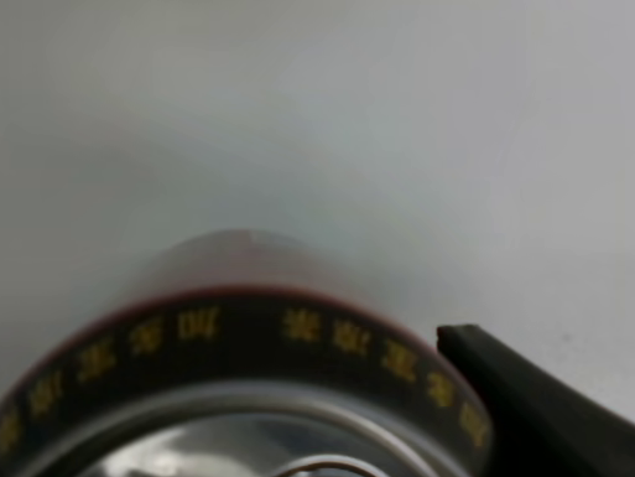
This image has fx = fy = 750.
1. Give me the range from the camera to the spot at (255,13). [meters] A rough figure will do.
0.20 m
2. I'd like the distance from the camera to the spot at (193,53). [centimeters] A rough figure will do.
20 cm
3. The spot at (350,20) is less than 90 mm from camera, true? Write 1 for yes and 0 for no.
0
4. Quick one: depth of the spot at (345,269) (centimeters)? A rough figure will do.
19 cm
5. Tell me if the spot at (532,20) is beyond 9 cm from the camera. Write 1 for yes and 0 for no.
1
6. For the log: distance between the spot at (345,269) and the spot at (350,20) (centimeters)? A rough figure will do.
7 cm
